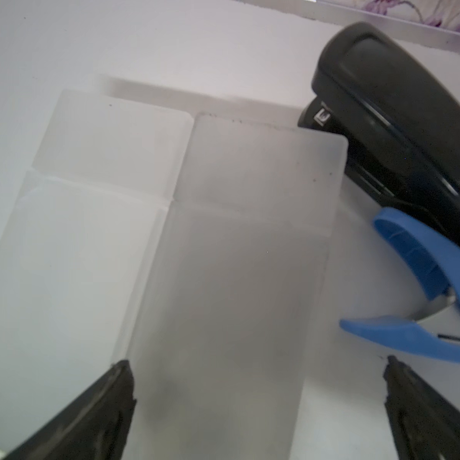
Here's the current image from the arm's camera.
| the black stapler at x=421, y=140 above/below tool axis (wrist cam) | Up: 73 mm. |
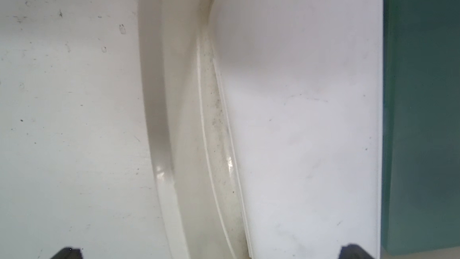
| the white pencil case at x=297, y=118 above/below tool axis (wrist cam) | Up: 12 mm. |
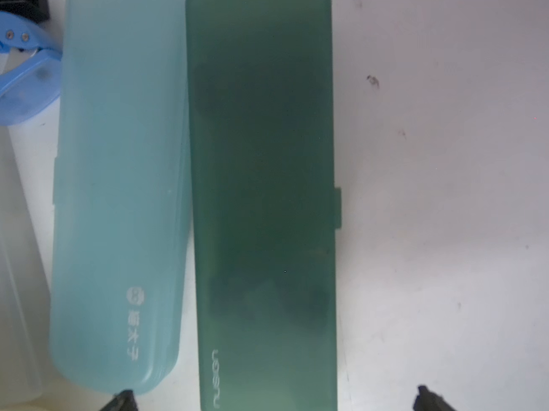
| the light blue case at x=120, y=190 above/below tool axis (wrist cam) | Up: 45 mm. |
